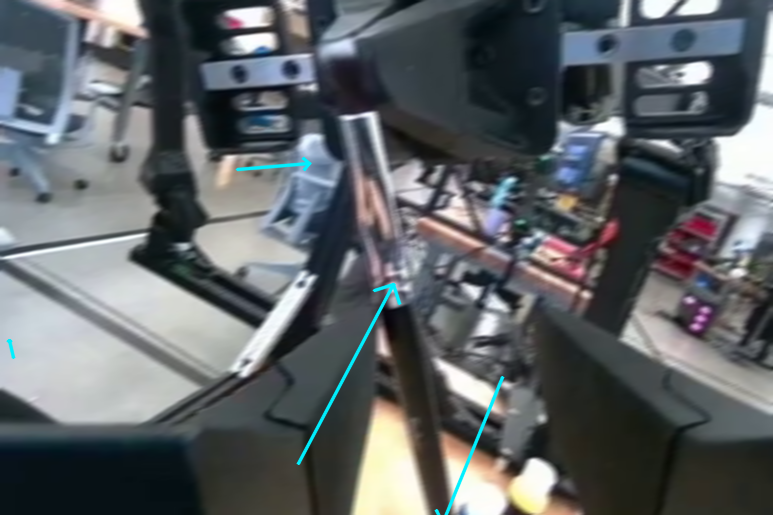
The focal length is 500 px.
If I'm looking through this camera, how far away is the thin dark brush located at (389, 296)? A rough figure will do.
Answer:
10 centimetres
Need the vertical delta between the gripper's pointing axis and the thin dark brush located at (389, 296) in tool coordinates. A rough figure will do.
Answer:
1 centimetre up
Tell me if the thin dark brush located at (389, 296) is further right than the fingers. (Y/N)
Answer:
N
